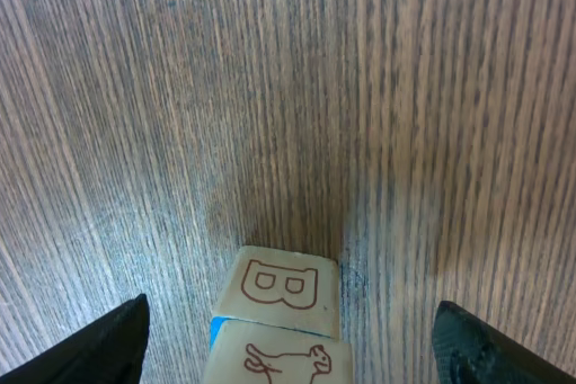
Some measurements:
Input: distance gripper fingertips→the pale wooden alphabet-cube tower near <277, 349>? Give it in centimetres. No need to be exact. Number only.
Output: 2
